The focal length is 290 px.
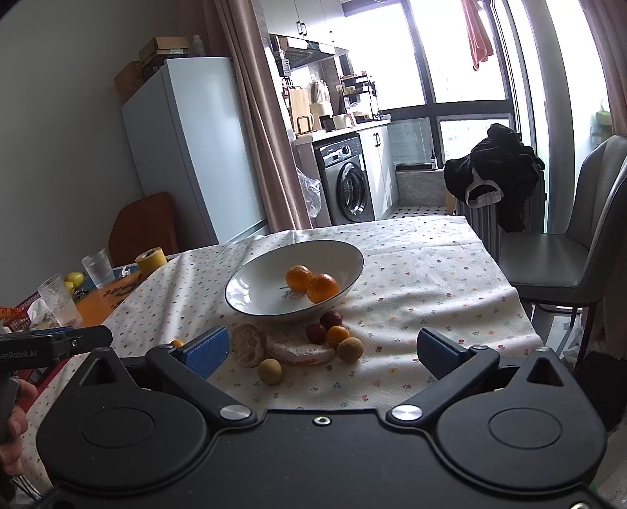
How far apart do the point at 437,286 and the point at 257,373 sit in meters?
0.251

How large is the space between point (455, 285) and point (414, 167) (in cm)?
270.3

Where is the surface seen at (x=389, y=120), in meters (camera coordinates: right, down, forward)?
(0.669, -1.356, 2.591)

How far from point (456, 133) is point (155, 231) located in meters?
2.653

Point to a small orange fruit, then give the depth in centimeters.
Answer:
[338, 336], 30.5 centimeters

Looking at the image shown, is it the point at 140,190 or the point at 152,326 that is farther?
the point at 140,190

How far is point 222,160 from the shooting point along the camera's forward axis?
118.2 cm

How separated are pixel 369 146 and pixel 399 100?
0.795m

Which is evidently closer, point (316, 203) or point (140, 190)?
point (140, 190)

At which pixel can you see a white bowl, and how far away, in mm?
(251, 282), 456 mm

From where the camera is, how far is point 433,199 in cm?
270.9

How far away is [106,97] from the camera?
41.33 inches

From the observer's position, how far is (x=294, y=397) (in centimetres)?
26.1

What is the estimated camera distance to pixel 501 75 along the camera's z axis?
1853 mm

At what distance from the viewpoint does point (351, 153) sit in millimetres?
2050

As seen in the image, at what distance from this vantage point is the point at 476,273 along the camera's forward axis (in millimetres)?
370

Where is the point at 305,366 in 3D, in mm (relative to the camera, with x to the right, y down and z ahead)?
(-17, 115, 296)

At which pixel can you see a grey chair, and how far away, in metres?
[568, 266], 0.739 metres

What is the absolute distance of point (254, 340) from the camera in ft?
1.071

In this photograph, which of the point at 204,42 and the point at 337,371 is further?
the point at 204,42
